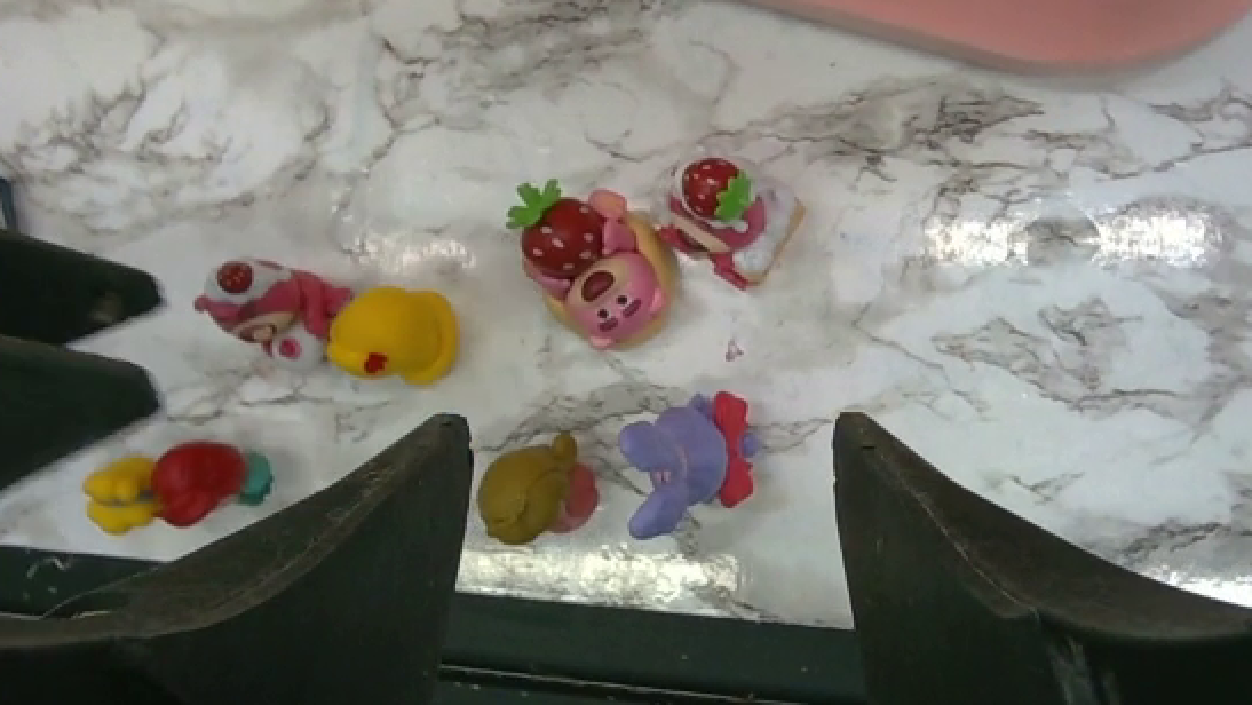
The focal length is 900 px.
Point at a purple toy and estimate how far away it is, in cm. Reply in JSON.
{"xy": [696, 452], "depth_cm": 32.0}
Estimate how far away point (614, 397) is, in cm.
37.9
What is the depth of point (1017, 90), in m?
0.352
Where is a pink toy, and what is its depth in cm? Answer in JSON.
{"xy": [280, 310], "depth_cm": 36.7}
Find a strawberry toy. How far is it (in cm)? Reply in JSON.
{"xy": [559, 225], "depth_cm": 33.1}
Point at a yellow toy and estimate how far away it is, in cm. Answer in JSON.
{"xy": [392, 333], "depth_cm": 34.7}
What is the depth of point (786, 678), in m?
0.360
